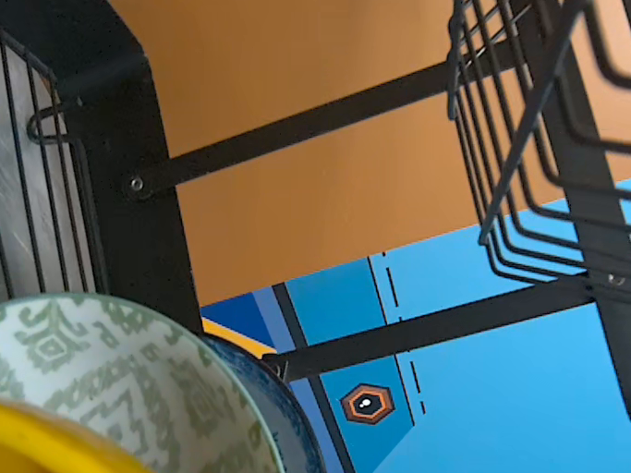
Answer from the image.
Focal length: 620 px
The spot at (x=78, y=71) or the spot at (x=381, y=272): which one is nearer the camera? The spot at (x=78, y=71) is closer to the camera.
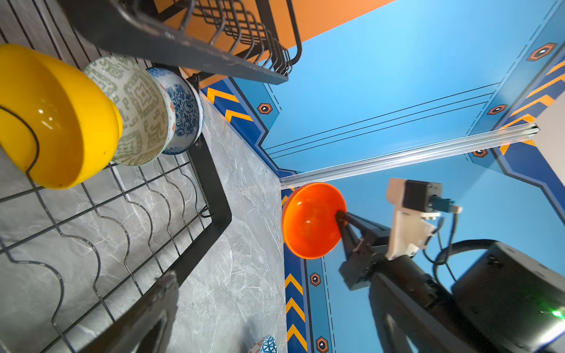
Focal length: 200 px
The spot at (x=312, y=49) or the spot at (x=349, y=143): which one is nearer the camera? The spot at (x=312, y=49) is closer to the camera.
